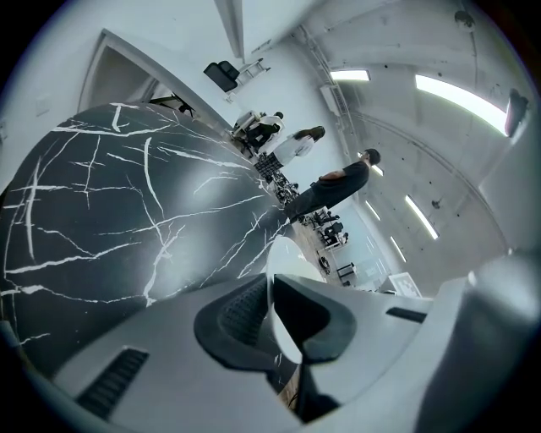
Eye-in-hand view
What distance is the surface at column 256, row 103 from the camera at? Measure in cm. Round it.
Approximately 297 cm.
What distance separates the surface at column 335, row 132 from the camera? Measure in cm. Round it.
It's about 387 cm away.
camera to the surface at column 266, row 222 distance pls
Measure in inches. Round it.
About 17 in.
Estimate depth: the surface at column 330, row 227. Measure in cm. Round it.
Maybe 540 cm.
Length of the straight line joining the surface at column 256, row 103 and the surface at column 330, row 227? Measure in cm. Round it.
The distance is about 542 cm.
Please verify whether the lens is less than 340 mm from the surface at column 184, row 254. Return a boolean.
true
